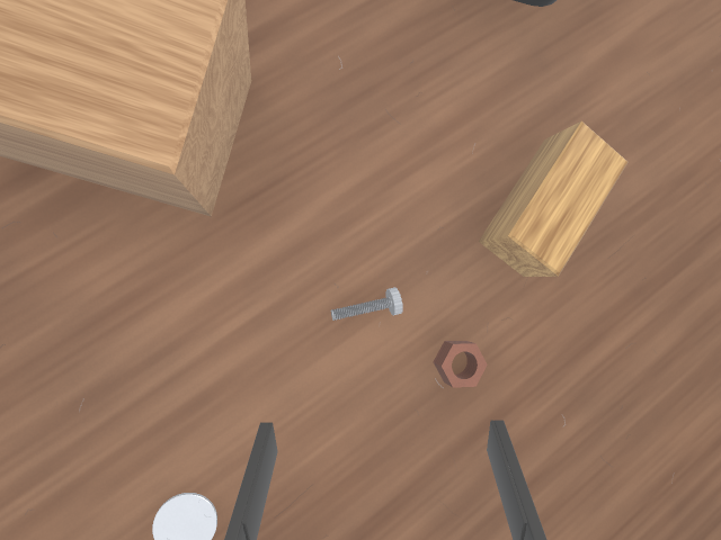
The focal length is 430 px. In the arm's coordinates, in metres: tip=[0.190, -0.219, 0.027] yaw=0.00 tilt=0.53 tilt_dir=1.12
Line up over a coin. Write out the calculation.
Coin: pixel (185, 519)
Spot straight below the gripper: (346, 388)
Offset right in the picture ≈ -0.067 m
Offset up in the picture ≈ -0.047 m
Picture right, in the arm's axes = (cos(yaw), sin(yaw)) = (cos(0.00), sin(0.00)) = (1.000, 0.000)
Picture up, in the arm's axes = (-sin(yaw), cos(yaw)) = (0.000, 1.000)
Move = offset right × picture right + offset up × picture up = -0.067 × (1.000, 0.000) + (-0.047) × (0.000, 1.000) = (-0.067, -0.047) m
New position = tip + move = (0.190, -0.219) + (-0.067, -0.047) = (0.123, -0.266) m
Length of the move = √((-0.067)² + (-0.047)²) = 0.082 m
Lined up to begin with (within 0.02 m)? 0.082 ≥ 0.02, so no
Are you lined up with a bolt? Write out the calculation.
Bolt: pixel (372, 306)
Spot straight below the gripper: (346, 388)
Offset right in the picture ≈ 0.011 m
Offset up in the picture ≈ 0.036 m
Picture right, in the arm's axes = (cos(yaw), sin(yaw)) = (cos(0.00), sin(0.00)) = (1.000, 0.000)
Picture up, in the arm's axes = (-sin(yaw), cos(yaw)) = (0.000, 1.000)
Move = offset right × picture right + offset up × picture up = 0.011 × (1.000, 0.000) + 0.036 × (0.000, 1.000) = (0.011, 0.036) m
New position = tip + move = (0.190, -0.219) + (0.011, 0.036) = (0.201, -0.183) m
Length of the move = √(0.011² + 0.036²) = 0.038 m
Lined up (within 0.02 m)? 0.038 ≥ 0.02, so no
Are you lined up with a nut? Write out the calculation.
Nut: pixel (471, 366)
Spot straight below the gripper: (346, 388)
Offset right in the picture ≈ 0.058 m
Offset up in the picture ≈ 0.007 m
Picture right, in the arm's axes = (cos(yaw), sin(yaw)) = (cos(0.00), sin(0.00)) = (1.000, 0.000)
Picture up, in the arm's axes = (-sin(yaw), cos(yaw)) = (0.000, 1.000)
Move = offset right × picture right + offset up × picture up = 0.058 × (1.000, 0.000) + 0.007 × (0.000, 1.000) = (0.058, 0.007) m
New position = tip + move = (0.190, -0.219) + (0.058, 0.007) = (0.248, -0.212) m
Length of the move = √(0.058² + 0.007²) = 0.058 m
Lined up (within 0.02 m)? 0.058 ≥ 0.02, so no
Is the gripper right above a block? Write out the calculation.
Block: pixel (125, 92)
Spot straight below the gripper: (346, 388)
Offset right in the picture ≈ -0.066 m
Offset up in the picture ≈ 0.095 m
Picture right, in the arm's axes = (cos(yaw), sin(yaw)) = (cos(0.00), sin(0.00)) = (1.000, 0.000)
Picture up, in the arm's axes = (-sin(yaw), cos(yaw)) = (0.000, 1.000)
Move = offset right × picture right + offset up × picture up = -0.066 × (1.000, 0.000) + 0.095 × (0.000, 1.000) = (-0.066, 0.095) m
New position = tip + move = (0.190, -0.219) + (-0.066, 0.095) = (0.124, -0.124) m
Length of the move = √((-0.066)² + 0.095²) = 0.116 m
Lined up (within 0.02 m)? 0.116 ≥ 0.02, so no
